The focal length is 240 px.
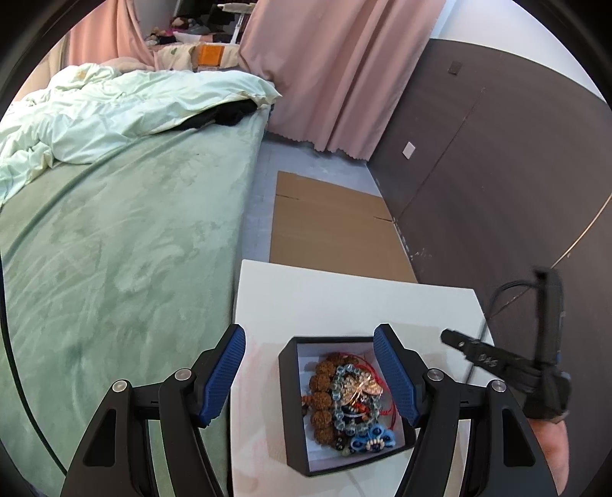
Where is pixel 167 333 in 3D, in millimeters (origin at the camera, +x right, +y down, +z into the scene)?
(-144, 69, 204)

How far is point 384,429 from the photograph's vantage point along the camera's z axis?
0.157m

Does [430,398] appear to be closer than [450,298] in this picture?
Yes

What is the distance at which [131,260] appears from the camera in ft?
0.757

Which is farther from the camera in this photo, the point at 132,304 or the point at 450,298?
the point at 450,298

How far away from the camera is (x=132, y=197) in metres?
0.288

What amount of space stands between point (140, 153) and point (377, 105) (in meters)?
1.442

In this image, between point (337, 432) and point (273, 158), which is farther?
point (273, 158)

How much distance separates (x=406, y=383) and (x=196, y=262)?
0.858ft

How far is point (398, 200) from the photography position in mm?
1271

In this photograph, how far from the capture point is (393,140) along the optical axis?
1.345 metres

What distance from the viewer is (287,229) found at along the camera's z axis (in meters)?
1.000

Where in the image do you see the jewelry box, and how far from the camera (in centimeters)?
[292,398], 16.8 centimeters

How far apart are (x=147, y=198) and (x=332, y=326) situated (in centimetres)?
33.4

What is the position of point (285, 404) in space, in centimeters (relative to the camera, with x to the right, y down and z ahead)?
(-2.0, 12.3, 18.4)

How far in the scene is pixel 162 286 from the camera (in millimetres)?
230

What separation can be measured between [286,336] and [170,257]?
0.170 metres

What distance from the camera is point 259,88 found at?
574mm
